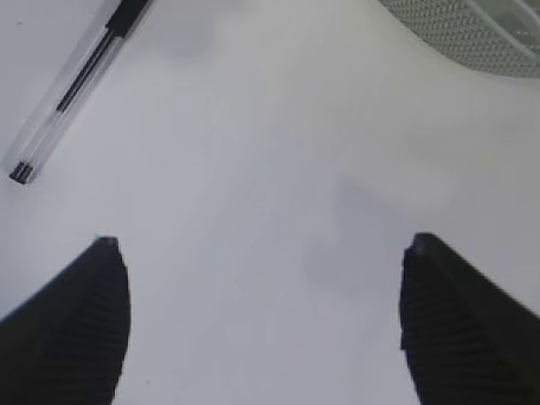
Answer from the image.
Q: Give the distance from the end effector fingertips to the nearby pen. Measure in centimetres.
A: 19.2
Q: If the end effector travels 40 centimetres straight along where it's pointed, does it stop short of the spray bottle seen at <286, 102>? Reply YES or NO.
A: Not visible
